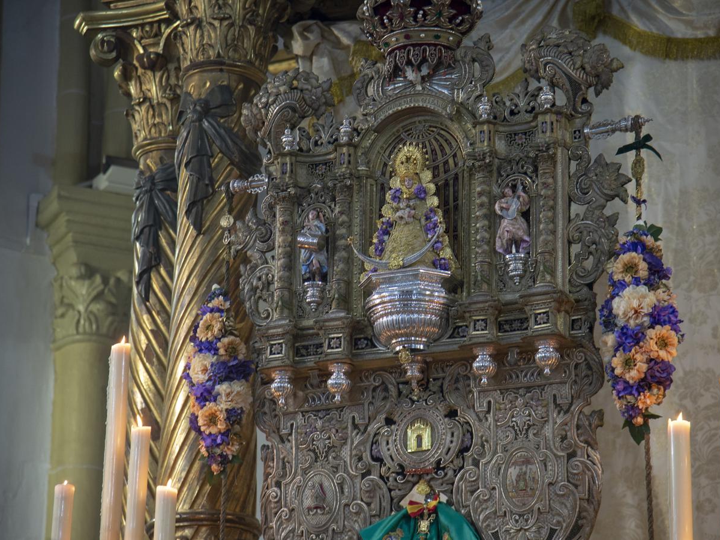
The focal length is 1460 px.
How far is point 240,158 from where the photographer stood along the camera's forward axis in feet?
22.4

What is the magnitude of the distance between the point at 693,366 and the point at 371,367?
149cm

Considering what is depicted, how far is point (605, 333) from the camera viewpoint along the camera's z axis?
5406 mm

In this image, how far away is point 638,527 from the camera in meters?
6.34

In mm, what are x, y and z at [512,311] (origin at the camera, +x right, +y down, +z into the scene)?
(581, 157, 5584)

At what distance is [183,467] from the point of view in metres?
6.52

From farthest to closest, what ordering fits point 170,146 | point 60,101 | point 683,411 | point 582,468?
point 60,101 > point 170,146 > point 683,411 > point 582,468

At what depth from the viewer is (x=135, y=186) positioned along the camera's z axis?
739cm

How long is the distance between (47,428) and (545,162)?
159 inches

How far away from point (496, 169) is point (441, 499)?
131cm

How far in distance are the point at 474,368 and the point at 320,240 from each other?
89cm

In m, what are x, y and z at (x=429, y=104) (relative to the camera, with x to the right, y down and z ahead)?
(0.28, -0.66, 5.86)

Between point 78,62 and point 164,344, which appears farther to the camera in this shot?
point 78,62

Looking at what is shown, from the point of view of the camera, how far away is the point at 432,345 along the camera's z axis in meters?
5.69

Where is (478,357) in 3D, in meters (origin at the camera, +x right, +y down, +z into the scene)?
(0.45, 0.33, 5.55)

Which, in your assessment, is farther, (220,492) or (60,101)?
(60,101)

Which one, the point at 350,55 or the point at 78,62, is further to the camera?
the point at 78,62

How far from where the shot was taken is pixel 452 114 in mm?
5826

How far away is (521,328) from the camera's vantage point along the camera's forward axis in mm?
5557

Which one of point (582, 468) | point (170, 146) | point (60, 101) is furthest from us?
point (60, 101)

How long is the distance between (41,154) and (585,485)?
15.5 feet

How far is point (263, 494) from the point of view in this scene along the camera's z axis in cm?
595

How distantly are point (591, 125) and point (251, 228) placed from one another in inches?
60.2
